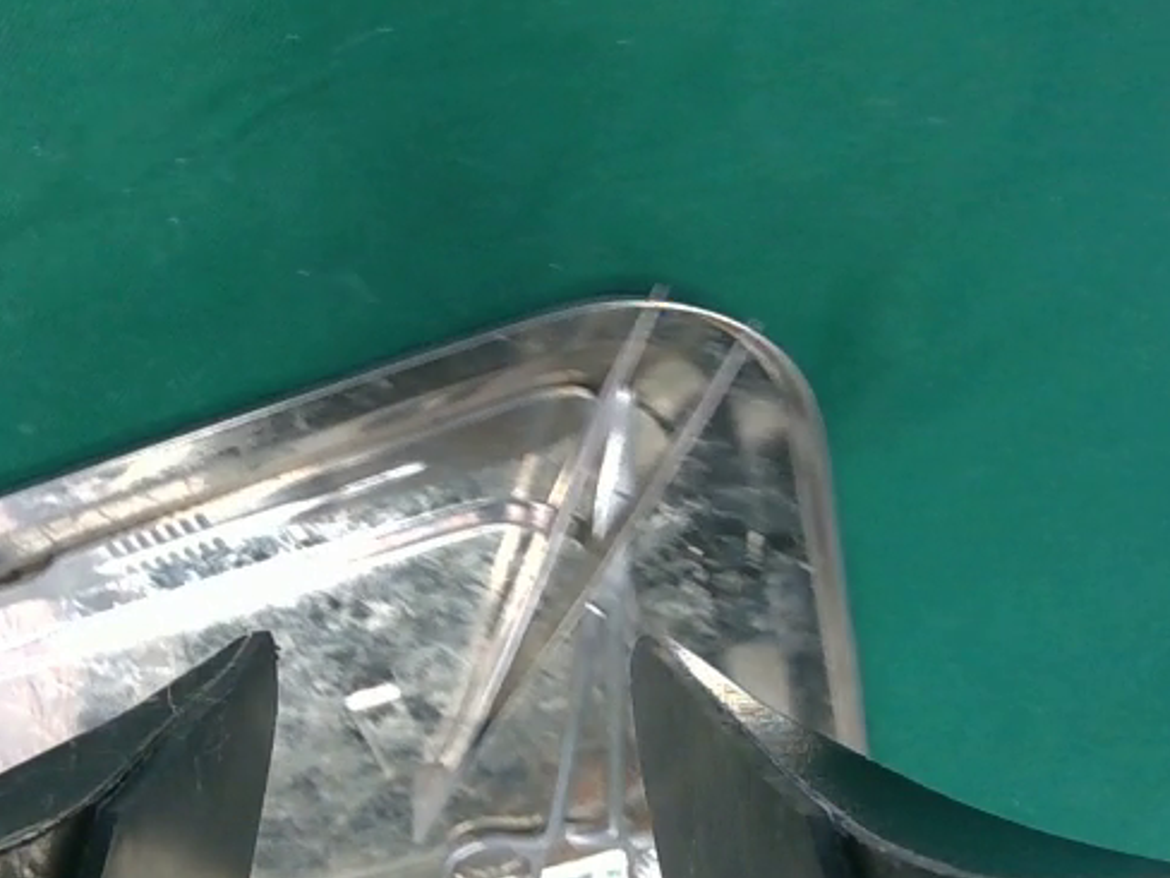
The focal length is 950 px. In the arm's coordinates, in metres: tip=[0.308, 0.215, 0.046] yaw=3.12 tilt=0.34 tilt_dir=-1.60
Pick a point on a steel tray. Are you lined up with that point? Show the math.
Steel tray: pixel (356, 519)
Spot straight below the gripper: (454, 555)
Gap right in the image ≈ -0.018 m
Gap up in the image ≈ 0.009 m
Image right, in the arm's axes = (cos(yaw), sin(yaw)) = (cos(3.12), sin(3.12)) = (-1.000, 0.022)
Image up, in the arm's axes = (-sin(yaw), cos(yaw)) = (-0.022, -1.000)
Move = gap right × image right + gap up × image up = -0.018 × (-1.000, 0.022) + 0.009 × (-0.022, -1.000) = (0.018, -0.009) m
New position = tip + move = (0.308, 0.215) + (0.018, -0.009) = (0.326, 0.206) m
Distance to move = √(0.018² + (-0.009)²) = 0.02012 m
Lined up (within 0.02 m)? 0.02012 ≥ 0.02, so no
